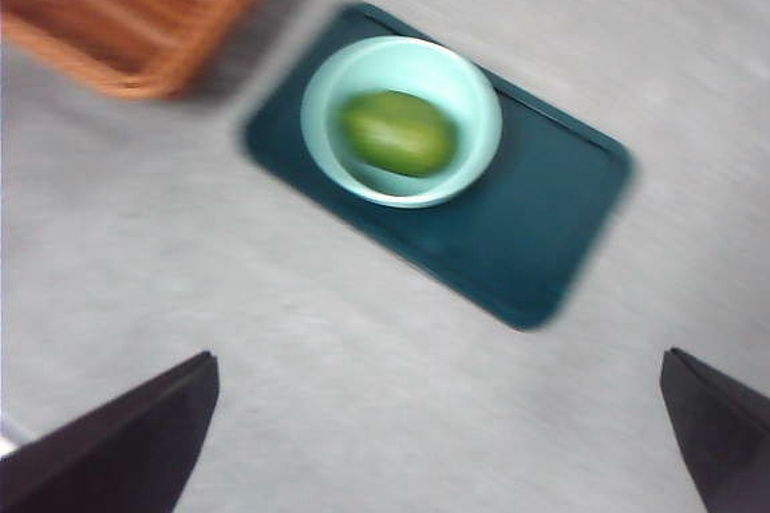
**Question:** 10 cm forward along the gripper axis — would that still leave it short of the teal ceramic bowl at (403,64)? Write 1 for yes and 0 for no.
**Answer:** 1

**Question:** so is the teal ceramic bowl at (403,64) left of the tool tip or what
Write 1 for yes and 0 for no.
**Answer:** 1

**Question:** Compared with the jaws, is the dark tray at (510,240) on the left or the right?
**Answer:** Right.

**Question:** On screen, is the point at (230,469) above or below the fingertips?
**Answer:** Below.

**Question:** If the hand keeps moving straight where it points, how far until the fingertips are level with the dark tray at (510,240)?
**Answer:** 29.4 cm.

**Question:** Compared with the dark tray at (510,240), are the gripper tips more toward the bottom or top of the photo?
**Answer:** Bottom.

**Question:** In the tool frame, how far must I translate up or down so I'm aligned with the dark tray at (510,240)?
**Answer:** Down by 9.5 cm.

